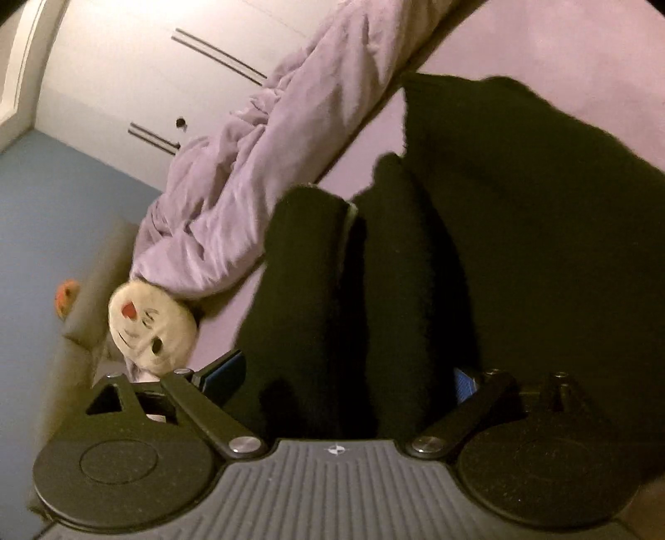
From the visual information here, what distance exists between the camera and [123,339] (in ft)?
2.379

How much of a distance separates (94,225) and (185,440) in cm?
231.6

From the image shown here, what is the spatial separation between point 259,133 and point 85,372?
129.6cm

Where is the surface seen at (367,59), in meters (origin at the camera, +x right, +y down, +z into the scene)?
(0.043, -0.320, 0.360)

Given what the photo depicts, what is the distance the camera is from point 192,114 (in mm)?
1732

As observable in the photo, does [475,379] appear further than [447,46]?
No

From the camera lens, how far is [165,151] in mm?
1906

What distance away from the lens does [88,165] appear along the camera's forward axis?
1748 mm

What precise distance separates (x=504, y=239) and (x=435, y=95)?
0.346ft

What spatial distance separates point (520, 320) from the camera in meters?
0.127

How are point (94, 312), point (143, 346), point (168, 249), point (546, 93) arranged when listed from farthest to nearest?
point (94, 312) > point (143, 346) > point (168, 249) > point (546, 93)

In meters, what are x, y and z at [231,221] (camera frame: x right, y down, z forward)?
(-0.193, -0.110, 0.535)

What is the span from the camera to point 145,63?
4.457 ft

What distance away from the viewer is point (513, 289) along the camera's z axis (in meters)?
0.134

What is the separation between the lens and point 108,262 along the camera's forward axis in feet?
4.454

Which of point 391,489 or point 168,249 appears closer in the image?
point 391,489

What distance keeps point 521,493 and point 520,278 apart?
0.117 metres

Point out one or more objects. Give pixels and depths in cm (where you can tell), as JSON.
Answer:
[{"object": "black garment", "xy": [374, 290]}, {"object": "wardrobe doors", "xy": [137, 70], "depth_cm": 138.1}, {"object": "duvet", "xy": [270, 165], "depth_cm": 45.4}, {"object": "bed cover", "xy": [582, 54]}, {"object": "pale blue wall", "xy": [54, 216]}, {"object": "plush toy", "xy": [152, 326], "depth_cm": 72.6}]
